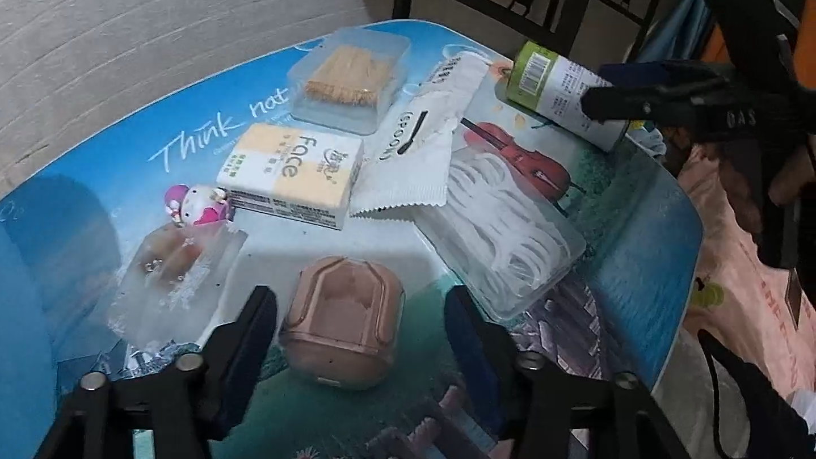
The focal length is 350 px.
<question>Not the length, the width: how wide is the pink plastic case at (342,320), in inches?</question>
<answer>1.4</answer>
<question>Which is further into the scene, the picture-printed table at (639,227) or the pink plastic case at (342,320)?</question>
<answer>picture-printed table</answer>
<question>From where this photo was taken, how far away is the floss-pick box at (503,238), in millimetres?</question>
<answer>140</answer>
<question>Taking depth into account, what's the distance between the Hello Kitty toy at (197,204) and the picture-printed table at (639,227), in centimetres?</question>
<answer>25.5</answer>
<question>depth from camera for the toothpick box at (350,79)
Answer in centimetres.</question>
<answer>22.5</answer>
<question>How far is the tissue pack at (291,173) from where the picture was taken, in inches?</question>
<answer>6.3</answer>
